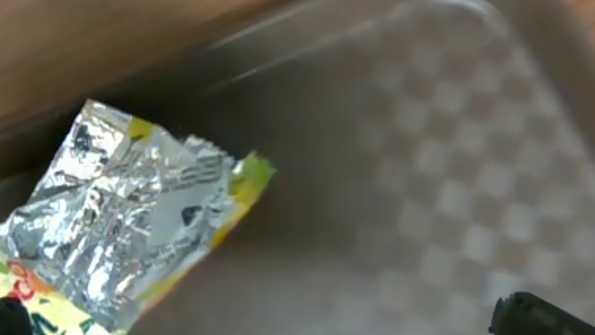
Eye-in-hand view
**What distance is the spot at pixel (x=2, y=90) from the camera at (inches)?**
Close to 7.0 inches.

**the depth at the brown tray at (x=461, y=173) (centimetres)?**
Maybe 19.6 centimetres.

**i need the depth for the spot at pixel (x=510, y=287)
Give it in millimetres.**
That's 191 millimetres.

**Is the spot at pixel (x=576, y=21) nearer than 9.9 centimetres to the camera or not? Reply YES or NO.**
NO

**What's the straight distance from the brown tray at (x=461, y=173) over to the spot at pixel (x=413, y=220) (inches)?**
Approximately 1.0 inches.

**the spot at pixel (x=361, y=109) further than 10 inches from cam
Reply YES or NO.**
NO

